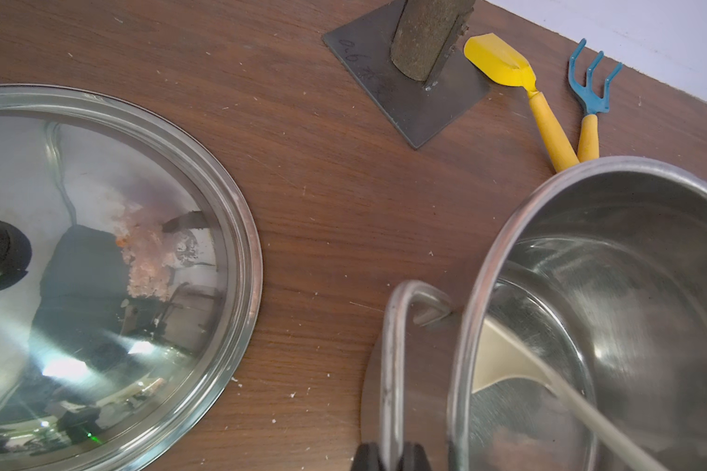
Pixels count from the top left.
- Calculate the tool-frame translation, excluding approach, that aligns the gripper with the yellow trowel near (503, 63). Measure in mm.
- 145 millimeters to the right, 120 millimeters up
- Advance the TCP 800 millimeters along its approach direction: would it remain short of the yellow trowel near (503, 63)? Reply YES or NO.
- NO
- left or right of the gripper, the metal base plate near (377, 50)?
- left
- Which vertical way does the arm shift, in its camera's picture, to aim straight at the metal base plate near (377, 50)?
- up
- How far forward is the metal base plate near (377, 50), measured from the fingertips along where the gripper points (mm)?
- ~371 millimeters
